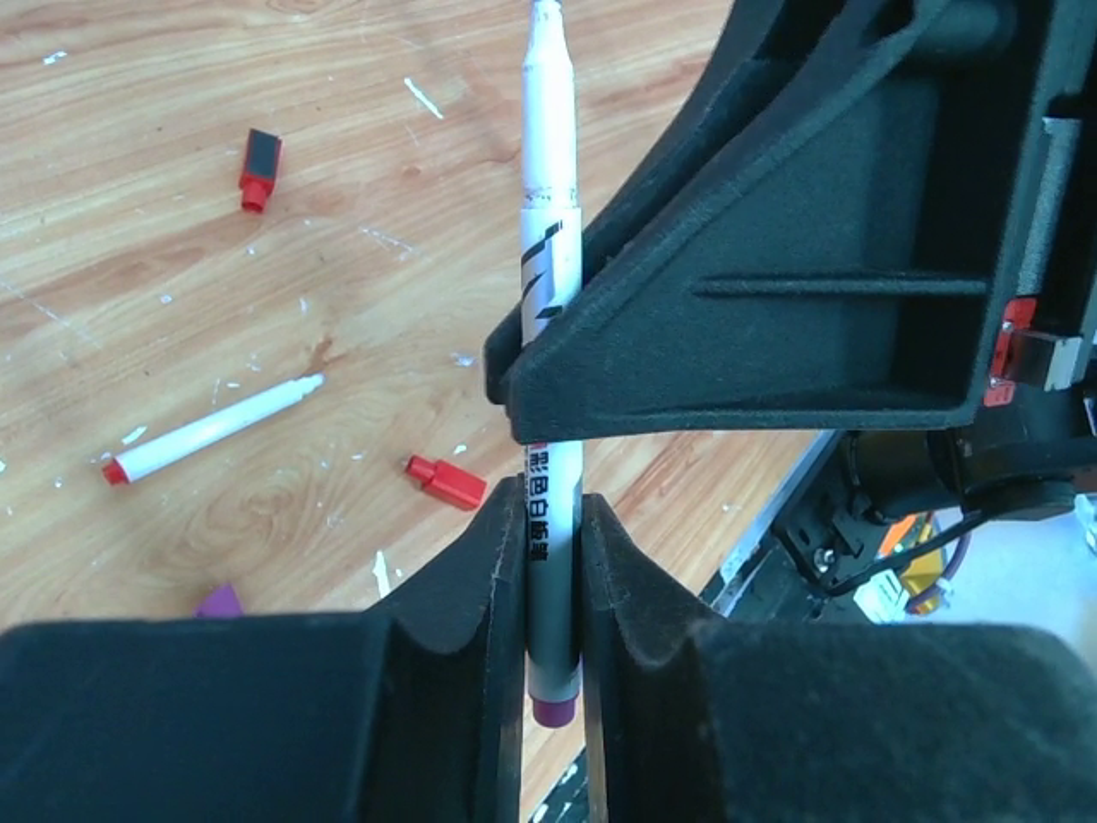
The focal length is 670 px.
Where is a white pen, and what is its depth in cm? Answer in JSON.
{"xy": [134, 463], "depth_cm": 22.3}
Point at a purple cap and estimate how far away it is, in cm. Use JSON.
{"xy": [554, 715], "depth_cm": 12.7}
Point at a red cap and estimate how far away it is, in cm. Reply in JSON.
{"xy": [448, 480], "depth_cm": 28.1}
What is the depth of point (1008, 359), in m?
0.119
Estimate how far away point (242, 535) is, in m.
0.243
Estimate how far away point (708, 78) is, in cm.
13.0
